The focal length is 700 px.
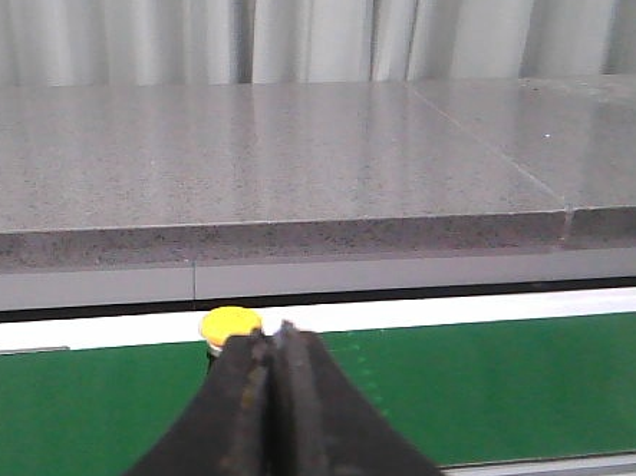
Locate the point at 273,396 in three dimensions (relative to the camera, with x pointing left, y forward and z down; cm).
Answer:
(0.7, 11.0, 2.5)

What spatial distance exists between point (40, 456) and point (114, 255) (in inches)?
10.74

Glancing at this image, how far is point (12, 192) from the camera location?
2.360 ft

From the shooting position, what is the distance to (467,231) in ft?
2.303

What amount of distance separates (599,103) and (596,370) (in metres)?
0.731

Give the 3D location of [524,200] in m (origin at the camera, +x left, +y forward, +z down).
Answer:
(-0.207, 0.728, -0.039)

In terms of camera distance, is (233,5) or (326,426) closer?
(326,426)

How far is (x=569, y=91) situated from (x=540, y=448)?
0.914m

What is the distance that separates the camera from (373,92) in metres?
1.191

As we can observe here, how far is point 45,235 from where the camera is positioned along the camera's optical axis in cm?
63.6

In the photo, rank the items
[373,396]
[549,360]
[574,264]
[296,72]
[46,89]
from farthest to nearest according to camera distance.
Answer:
[296,72] → [46,89] → [574,264] → [549,360] → [373,396]

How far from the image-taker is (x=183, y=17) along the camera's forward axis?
47.81 inches

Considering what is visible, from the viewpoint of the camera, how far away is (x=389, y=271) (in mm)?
718

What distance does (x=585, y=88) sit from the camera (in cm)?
124.1

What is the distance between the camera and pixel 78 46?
119.5 centimetres

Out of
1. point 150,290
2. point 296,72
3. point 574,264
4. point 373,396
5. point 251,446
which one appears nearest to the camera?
point 251,446

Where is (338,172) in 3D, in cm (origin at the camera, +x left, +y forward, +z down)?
(-2.3, 80.1, -7.4)

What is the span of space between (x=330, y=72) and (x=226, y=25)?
20.7 cm

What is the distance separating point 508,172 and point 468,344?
0.331m

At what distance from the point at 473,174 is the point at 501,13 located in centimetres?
62.8

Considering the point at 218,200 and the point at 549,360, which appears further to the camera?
the point at 218,200

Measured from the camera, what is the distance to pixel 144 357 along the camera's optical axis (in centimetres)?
50.3

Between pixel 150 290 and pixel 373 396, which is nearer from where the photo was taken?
pixel 373 396
